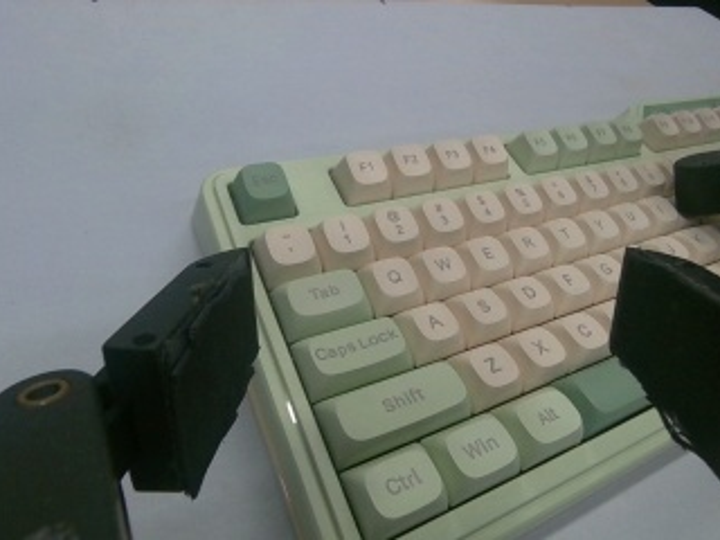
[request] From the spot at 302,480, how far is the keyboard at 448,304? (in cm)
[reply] Approximately 6.8 cm.
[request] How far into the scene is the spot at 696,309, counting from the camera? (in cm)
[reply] Approximately 7.5 cm.
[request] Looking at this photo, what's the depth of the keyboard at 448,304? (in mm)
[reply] Approximately 153 mm.
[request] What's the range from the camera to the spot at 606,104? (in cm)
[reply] Approximately 33.1 cm.
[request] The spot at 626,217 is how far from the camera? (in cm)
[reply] Approximately 19.4 cm.
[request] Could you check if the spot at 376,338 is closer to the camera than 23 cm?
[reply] Yes.
